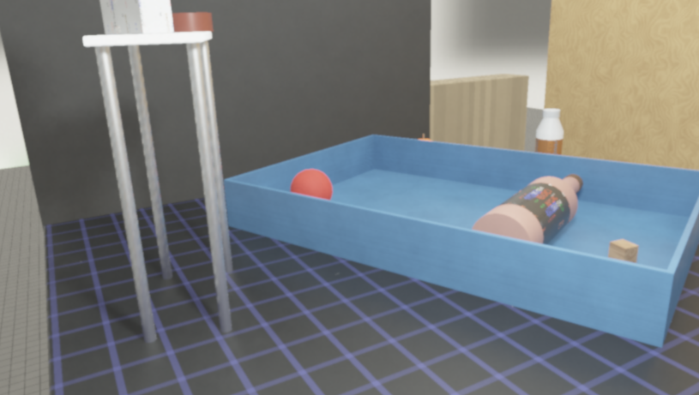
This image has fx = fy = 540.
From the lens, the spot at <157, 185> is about 25.1 inches away.
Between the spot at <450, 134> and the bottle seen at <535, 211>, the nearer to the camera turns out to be the bottle seen at <535, 211>.
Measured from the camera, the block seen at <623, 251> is 25.0 inches away.
